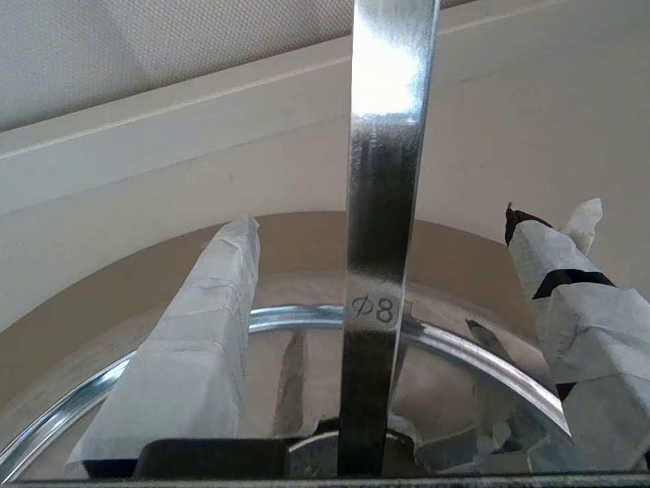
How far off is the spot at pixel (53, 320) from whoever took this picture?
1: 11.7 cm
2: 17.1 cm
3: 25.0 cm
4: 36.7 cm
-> 2
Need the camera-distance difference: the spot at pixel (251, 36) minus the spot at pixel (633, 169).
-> 3.1 cm
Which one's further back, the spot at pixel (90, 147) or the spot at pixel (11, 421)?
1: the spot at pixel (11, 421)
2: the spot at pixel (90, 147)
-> 2
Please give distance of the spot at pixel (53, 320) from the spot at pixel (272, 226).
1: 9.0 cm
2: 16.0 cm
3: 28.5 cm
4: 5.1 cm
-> 1
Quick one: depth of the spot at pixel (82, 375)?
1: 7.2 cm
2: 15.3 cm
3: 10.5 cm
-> 2
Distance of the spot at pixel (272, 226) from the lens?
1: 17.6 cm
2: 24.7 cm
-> 1
